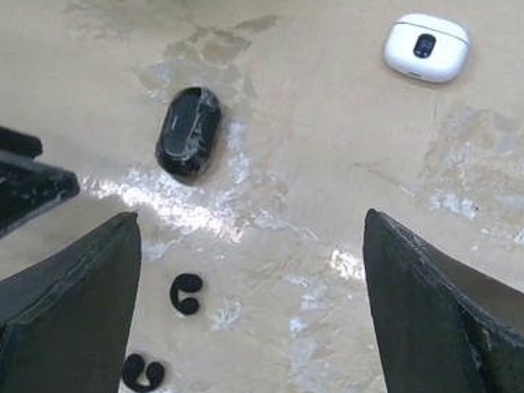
Project the fingertip-to-white charging case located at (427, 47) vector onto the approach axis: how long is it? Answer: Depth-wise, along the approach, the white charging case lies in front of the fingers by 0.213 m.
Relative to my fingertips, how far to the side is the white charging case? Answer: The sideways correction needed to align the end effector with the white charging case is 0.117 m to the right.
